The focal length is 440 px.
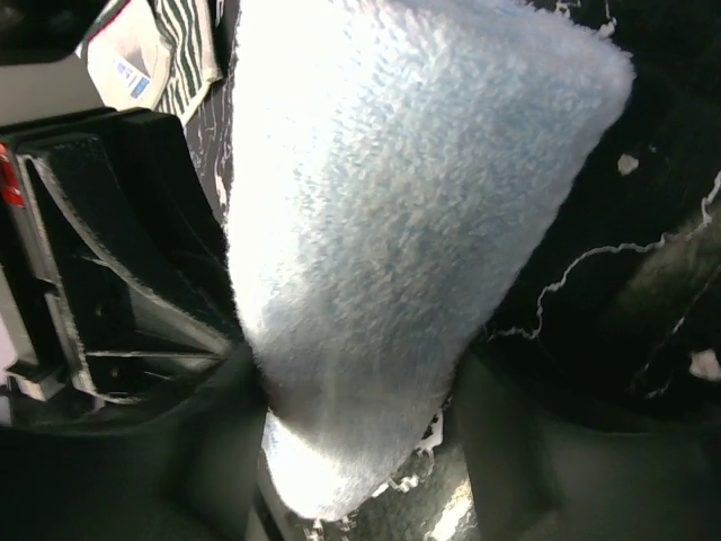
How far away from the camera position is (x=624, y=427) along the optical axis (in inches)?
2.49

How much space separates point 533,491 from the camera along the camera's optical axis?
0.067 meters

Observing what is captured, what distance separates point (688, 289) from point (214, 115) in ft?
0.965

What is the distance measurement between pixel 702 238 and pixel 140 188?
173 millimetres

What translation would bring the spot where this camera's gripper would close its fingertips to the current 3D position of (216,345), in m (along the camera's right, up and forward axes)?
(-0.052, -0.006, 0.009)

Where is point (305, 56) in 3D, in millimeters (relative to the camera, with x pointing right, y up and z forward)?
(-10, 36, 72)

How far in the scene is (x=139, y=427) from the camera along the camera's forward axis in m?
0.063

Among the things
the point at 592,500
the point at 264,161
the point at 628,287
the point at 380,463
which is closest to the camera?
the point at 592,500

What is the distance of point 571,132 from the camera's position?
0.075m

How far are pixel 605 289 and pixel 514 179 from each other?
51 mm

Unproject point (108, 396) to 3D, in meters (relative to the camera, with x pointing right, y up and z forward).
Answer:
(-0.100, -0.047, 0.171)

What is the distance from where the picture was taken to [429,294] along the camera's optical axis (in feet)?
0.308

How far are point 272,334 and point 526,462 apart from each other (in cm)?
6.3

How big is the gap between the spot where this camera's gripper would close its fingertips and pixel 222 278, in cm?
6.0

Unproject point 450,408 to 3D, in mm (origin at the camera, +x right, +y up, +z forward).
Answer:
(31, -48, 160)

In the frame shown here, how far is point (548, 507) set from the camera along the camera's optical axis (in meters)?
0.064

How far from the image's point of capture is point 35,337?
0.158m

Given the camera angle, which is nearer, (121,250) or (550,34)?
(550,34)

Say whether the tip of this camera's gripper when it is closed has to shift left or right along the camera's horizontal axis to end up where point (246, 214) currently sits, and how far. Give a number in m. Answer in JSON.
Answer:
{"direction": "left", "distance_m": 0.023}

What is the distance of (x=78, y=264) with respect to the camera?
14.7 cm

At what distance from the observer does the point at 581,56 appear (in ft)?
0.236

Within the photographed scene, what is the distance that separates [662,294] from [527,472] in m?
0.061

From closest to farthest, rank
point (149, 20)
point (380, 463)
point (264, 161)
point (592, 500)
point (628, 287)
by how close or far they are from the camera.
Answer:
point (592, 500), point (264, 161), point (628, 287), point (380, 463), point (149, 20)

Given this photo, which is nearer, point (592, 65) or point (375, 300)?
point (592, 65)

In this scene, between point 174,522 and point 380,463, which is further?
point 380,463

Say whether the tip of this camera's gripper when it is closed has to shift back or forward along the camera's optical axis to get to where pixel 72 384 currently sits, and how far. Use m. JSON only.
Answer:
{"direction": "forward", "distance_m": 0.024}

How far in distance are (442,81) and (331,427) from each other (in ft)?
0.296
